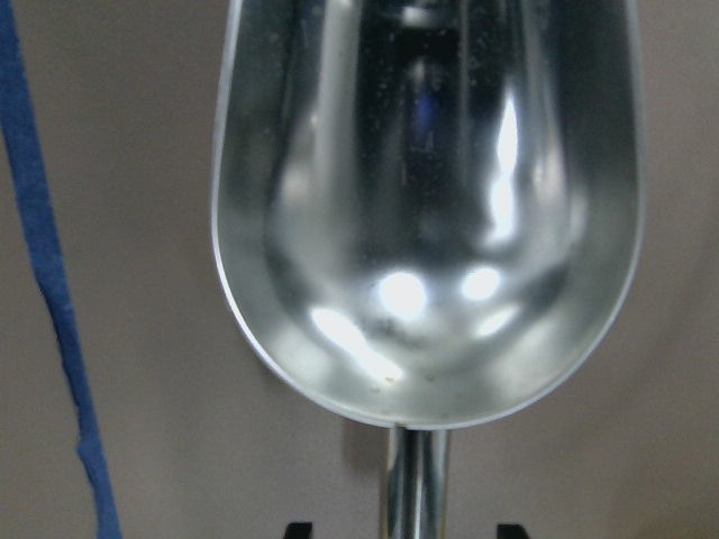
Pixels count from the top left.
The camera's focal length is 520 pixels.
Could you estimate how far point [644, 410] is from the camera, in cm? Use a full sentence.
The camera is separated from point [644, 410] by 19.5 centimetres.
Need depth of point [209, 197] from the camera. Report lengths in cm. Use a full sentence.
Point [209, 197] lies at roughly 15.5 centimetres from the camera.
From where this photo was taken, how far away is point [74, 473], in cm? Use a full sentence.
Point [74, 473] has a depth from the camera of 18.8 centimetres.
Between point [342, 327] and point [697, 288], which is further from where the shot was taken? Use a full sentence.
Comparing point [342, 327] and point [697, 288], the more distant object is point [697, 288].
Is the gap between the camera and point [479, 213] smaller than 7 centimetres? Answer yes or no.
No
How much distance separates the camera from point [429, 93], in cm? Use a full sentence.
From where the picture was taken, point [429, 93] is about 14.3 centimetres away.
